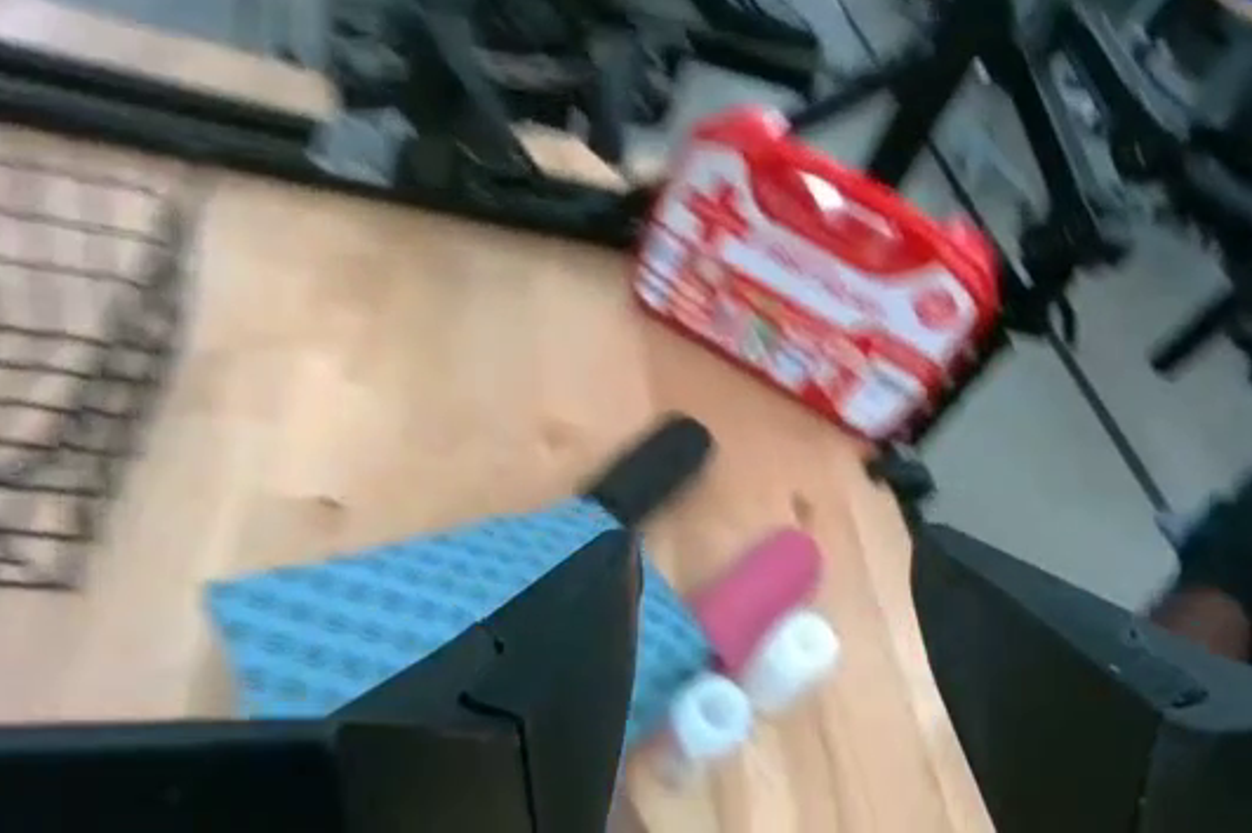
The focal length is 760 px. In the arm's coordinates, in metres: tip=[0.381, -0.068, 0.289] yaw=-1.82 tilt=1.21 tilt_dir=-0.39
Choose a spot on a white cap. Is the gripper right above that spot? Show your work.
White cap: pixel (791, 664)
Spot straight below the gripper: below the image
Offset right in the image ≈ 0.120 m
Offset up in the image ≈ 0.132 m
Image right, in the arm's axes = (cos(yaw), sin(yaw)) = (cos(-1.82), sin(-1.82)) = (-0.247, -0.969)
Image up, in the arm's axes = (-sin(yaw), cos(yaw)) = (0.969, -0.247)
Move = offset right * image right + offset up * image up = 0.120 * (-0.247, -0.969) + 0.132 * (0.969, -0.247) = (0.098, -0.149) m
New position = tip + move = (0.381, -0.068) + (0.098, -0.149) = (0.479, -0.217) m
Distance to move = sqrt(0.098^2 + (-0.149)^2) = 0.178 m
Lined up (within 0.02 m)? 0.178 >= 0.02, so no
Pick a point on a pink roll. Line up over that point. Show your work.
Pink roll: pixel (766, 587)
Spot straight below the gripper: below the image
Offset right in the image ≈ 0.116 m
Offset up in the image ≈ 0.188 m
Image right, in the arm's axes = (cos(yaw), sin(yaw)) = (cos(-1.82), sin(-1.82)) = (-0.247, -0.969)
Image up, in the arm's axes = (-sin(yaw), cos(yaw)) = (0.969, -0.247)
Move = offset right * image right + offset up * image up = 0.116 * (-0.247, -0.969) + 0.188 * (0.969, -0.247) = (0.154, -0.159) m
New position = tip + move = (0.381, -0.068) + (0.154, -0.159) = (0.535, -0.227) m
Distance to move = sqrt(0.154^2 + (-0.159)^2) = 0.221 m
Lined up before moving (within 0.02 m)? 0.221 >= 0.02, so no
